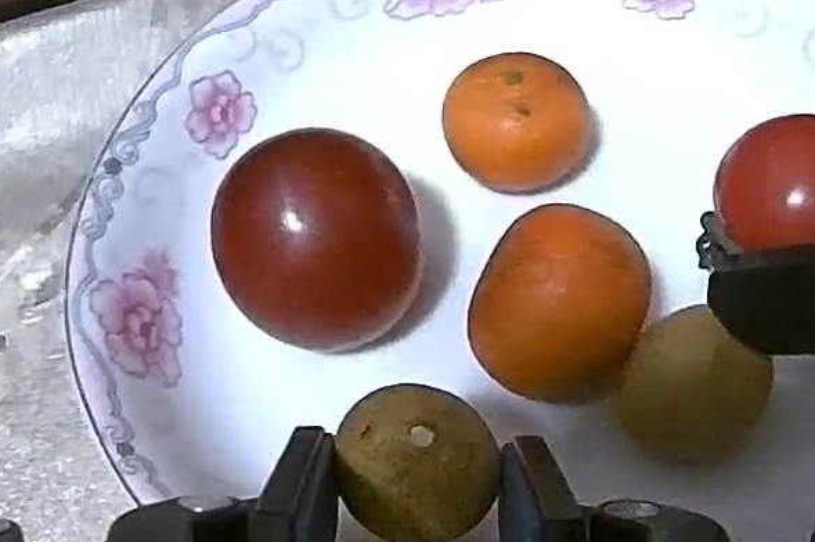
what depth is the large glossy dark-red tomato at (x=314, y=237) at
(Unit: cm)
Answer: 18.4cm
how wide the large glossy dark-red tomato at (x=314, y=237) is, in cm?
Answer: 3.9cm
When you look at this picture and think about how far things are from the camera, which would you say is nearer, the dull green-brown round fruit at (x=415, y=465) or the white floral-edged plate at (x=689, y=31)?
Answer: the dull green-brown round fruit
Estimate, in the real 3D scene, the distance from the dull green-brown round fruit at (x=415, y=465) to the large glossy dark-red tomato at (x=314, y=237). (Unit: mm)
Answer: 52mm
